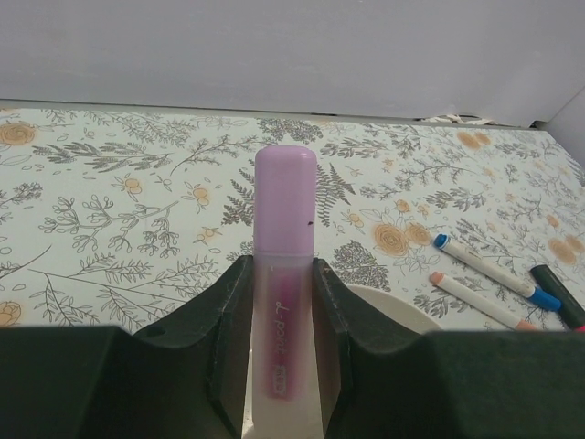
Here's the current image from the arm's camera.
Depth to the point at 301,234, please. Report lengths in inches. Round it. Just the number.
=> 6
Depth to the point at 52,135, please. Report lengths in inches. Round it. Just the number.
=> 12
Depth to the point at 535,130, please. Report lengths in inches. Round it. Just the number.
=> 28
Depth to the point at 30,262, please. Report lengths in inches. Round it. Just the number.
=> 9
Depth to the point at 471,39, please. Report lengths in inches. Round it. Just the number.
=> 19
Depth to the point at 113,221, please. Report lengths in inches. Round it. Just the number.
=> 11
